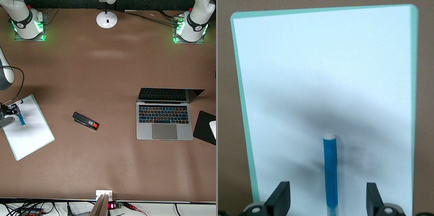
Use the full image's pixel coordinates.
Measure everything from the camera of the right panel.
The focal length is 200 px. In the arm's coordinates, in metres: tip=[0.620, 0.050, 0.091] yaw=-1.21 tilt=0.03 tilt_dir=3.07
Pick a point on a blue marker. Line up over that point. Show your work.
Blue marker: pixel (330, 175)
Where the gripper would land: (333, 159)
Gap right in the picture: about -0.005 m
Gap up in the picture: about -0.022 m
Picture right, in the arm's axes = (cos(yaw), sin(yaw)) = (cos(-1.21), sin(-1.21)) = (0.353, -0.936)
Picture up, in the arm's axes = (-sin(yaw), cos(yaw)) = (0.936, 0.353)
Move = gap right * picture right + gap up * picture up = -0.005 * (0.353, -0.936) + (-0.022) * (0.936, 0.353) = (-0.022, -0.003) m
New position = tip + move = (0.620, 0.050) + (-0.022, -0.003) = (0.598, 0.047) m
Length of the move = sqrt((-0.022)^2 + (-0.003)^2) = 0.022 m
Lined up before the move (within 0.02 m)? 0.022 >= 0.02, so no
